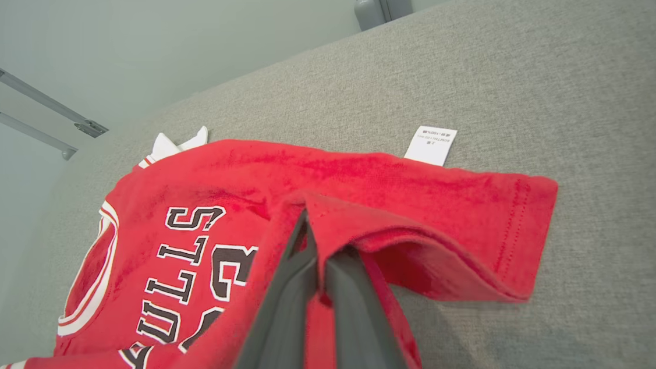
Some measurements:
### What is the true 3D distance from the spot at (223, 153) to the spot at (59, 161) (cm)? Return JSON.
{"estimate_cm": 93.6}

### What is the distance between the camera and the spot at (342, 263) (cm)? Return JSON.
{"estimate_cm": 7.5}

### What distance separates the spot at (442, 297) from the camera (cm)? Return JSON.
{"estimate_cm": 15.0}

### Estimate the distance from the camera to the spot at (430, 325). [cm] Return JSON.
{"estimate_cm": 15.0}

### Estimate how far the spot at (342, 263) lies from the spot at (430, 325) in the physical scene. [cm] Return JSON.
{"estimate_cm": 10.4}

